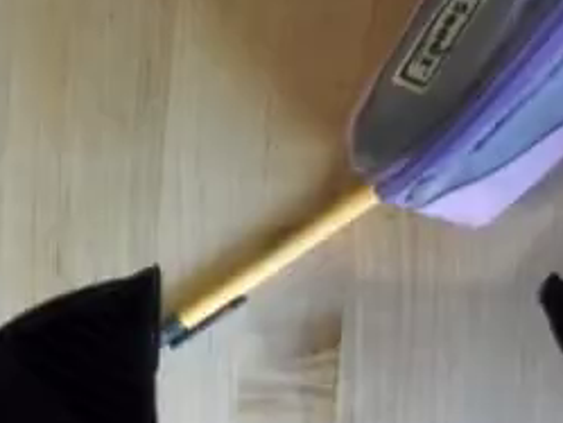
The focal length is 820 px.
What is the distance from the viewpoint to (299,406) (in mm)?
367

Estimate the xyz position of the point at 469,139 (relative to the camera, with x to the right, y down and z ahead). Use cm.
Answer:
(5.7, -2.2, 27.0)

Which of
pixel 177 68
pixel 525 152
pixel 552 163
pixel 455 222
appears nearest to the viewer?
pixel 525 152

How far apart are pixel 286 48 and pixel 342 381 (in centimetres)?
14.8

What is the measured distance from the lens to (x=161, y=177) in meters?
0.388

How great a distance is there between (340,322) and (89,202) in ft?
0.447

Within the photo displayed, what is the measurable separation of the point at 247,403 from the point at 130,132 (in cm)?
14.0

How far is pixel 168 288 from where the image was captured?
386 millimetres

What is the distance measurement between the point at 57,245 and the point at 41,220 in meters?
0.016

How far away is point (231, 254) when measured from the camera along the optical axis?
0.377 meters

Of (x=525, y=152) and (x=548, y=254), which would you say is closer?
(x=525, y=152)

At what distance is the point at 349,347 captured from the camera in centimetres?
36.1

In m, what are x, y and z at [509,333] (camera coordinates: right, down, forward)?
(0.090, 0.049, 0.342)

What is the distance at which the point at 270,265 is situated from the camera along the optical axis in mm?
366

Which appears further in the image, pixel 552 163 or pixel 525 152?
pixel 552 163

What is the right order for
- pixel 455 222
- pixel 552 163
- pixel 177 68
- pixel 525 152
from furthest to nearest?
pixel 177 68
pixel 455 222
pixel 552 163
pixel 525 152

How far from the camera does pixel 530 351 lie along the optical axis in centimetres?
34.0

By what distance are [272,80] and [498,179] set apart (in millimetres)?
115

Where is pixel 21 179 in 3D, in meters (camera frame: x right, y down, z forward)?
(-0.134, -0.017, 0.412)

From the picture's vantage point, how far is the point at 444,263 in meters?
0.350

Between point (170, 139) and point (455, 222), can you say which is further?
point (170, 139)

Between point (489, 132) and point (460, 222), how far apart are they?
67 mm

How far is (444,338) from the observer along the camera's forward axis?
1.147ft
